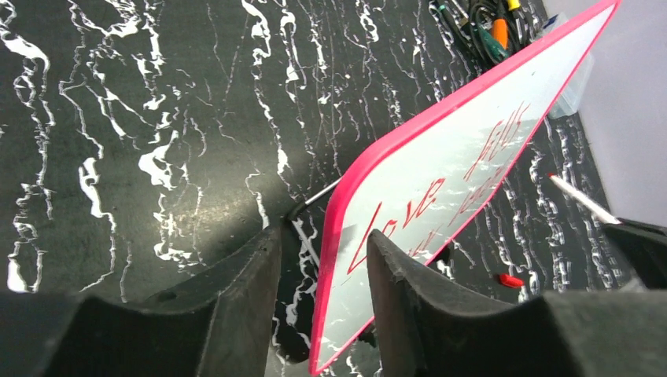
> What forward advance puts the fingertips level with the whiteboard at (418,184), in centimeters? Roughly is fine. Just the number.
4
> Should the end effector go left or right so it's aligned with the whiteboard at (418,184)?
right
